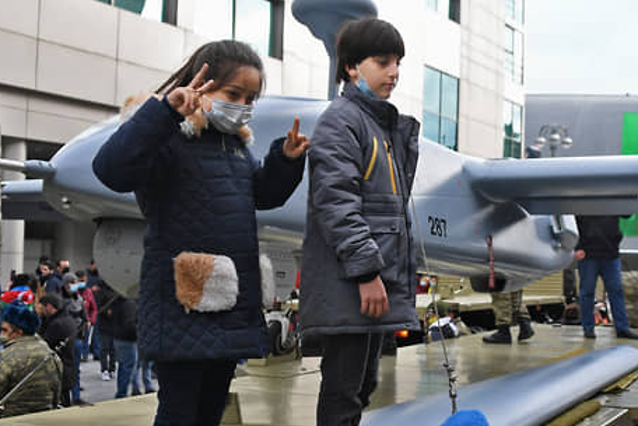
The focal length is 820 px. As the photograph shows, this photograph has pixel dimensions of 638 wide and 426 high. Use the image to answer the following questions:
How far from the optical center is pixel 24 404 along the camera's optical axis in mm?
4751

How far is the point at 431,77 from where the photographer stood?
2601 cm

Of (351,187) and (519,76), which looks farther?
(519,76)

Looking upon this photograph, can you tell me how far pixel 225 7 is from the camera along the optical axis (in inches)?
787

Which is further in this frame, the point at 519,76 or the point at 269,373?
the point at 519,76

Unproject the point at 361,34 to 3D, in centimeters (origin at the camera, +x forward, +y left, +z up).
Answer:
(282, -15, 61)

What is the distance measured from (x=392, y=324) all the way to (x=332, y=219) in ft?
1.28

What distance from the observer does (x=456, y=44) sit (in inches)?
1072

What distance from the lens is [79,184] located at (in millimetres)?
3570

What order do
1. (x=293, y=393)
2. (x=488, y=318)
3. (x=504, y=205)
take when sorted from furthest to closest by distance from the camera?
(x=488, y=318) > (x=504, y=205) > (x=293, y=393)

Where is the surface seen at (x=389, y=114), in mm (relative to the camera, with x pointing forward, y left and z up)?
(2868, -248, 344)

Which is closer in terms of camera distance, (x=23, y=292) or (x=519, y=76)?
(x=23, y=292)

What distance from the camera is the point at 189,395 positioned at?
2384 mm

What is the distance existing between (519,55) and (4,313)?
2953cm

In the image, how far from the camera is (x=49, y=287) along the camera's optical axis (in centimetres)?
1185

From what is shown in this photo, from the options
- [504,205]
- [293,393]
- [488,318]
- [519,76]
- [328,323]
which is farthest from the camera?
[519,76]

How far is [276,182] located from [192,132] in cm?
34

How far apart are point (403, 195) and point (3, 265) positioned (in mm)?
15241

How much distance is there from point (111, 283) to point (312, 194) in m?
1.56

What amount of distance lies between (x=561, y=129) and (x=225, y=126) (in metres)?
13.1

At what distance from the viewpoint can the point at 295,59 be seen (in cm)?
2133

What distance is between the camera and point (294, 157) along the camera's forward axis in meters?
2.64

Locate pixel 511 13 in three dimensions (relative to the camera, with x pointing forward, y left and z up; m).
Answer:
(31.72, -7.52, 7.81)
